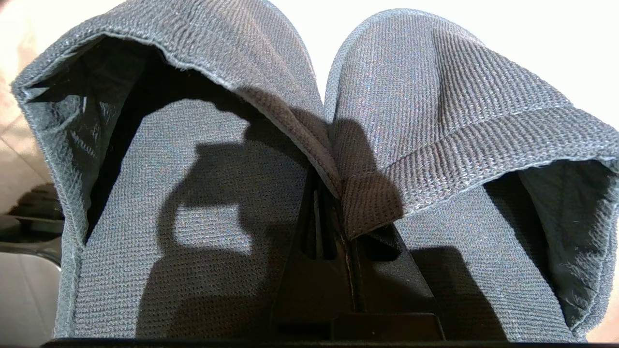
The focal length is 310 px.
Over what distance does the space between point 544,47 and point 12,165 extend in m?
0.869

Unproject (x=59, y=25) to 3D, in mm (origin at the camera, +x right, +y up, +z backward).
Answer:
(-373, 219, -454)

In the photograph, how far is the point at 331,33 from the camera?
0.471 meters

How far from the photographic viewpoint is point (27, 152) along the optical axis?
48.5 centimetres

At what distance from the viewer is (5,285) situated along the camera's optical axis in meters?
0.267

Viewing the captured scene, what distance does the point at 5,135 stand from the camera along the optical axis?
478mm

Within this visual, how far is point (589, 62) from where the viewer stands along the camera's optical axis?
505 millimetres

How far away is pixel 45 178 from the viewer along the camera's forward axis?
496 mm

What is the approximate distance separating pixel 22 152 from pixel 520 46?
0.809m

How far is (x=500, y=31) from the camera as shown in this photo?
1.603 feet

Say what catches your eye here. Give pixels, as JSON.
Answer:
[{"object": "slippers", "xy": [309, 145]}]

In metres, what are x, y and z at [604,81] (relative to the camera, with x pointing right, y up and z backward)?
(0.484, 0.153, -0.513)

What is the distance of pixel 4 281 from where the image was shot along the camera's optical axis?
0.873 ft

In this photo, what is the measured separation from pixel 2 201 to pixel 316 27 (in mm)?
573
